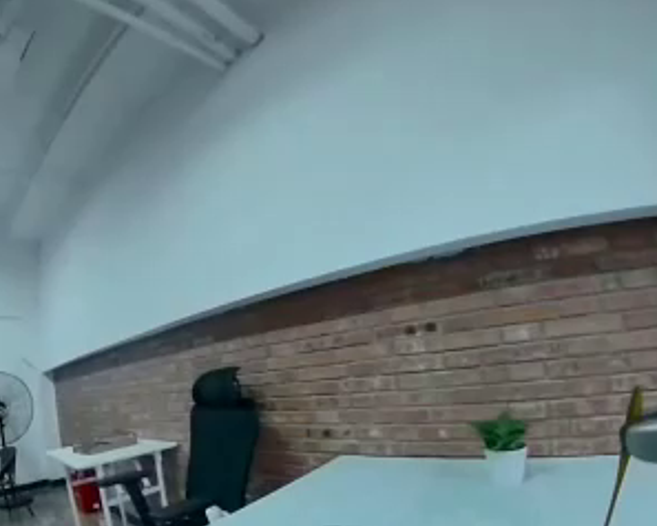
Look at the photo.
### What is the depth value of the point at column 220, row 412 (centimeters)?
129.8

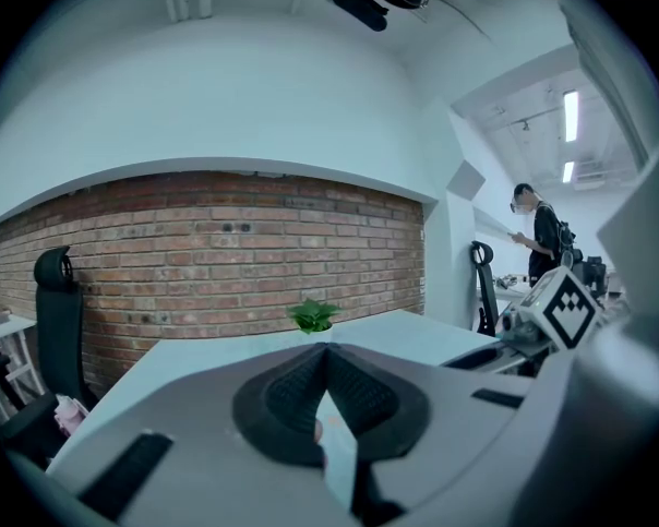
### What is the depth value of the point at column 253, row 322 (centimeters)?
61.7

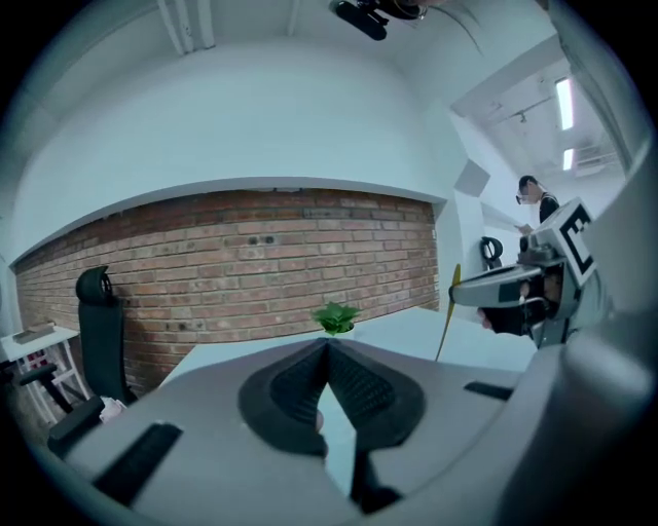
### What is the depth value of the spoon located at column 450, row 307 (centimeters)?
15.5

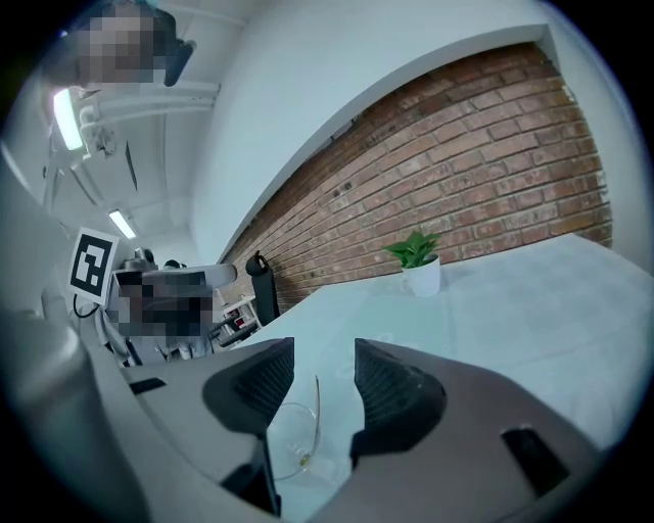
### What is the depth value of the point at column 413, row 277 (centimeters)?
37.9

